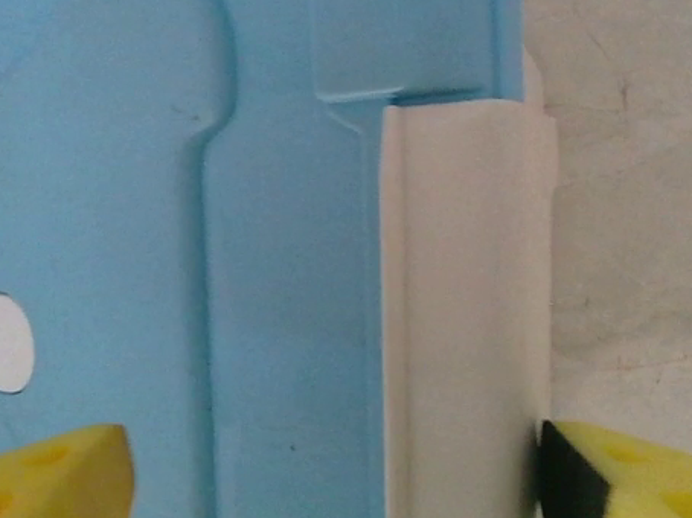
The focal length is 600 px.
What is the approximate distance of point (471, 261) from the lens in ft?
0.288

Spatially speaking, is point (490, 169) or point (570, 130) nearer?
point (490, 169)

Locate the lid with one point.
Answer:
(118, 166)

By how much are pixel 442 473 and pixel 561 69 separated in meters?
0.192

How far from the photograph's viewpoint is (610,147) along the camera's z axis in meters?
0.230

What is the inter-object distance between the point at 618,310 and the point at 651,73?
91 mm

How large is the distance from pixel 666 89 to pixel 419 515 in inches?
7.65

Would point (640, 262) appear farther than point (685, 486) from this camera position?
Yes

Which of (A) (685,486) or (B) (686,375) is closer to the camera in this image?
(A) (685,486)

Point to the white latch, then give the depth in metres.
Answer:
(459, 320), 0.089 metres

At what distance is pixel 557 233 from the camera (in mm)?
243

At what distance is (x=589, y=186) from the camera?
23.5 centimetres

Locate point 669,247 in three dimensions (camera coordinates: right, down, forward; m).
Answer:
(0.121, -0.004, 0.227)

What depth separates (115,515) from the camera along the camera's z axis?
9.0 cm

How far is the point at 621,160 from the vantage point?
0.229 metres

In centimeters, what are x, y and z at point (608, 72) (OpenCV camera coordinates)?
(10.0, -7.1, 22.7)

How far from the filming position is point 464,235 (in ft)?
0.288

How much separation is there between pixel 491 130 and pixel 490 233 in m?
0.015

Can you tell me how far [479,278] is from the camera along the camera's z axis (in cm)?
8.8
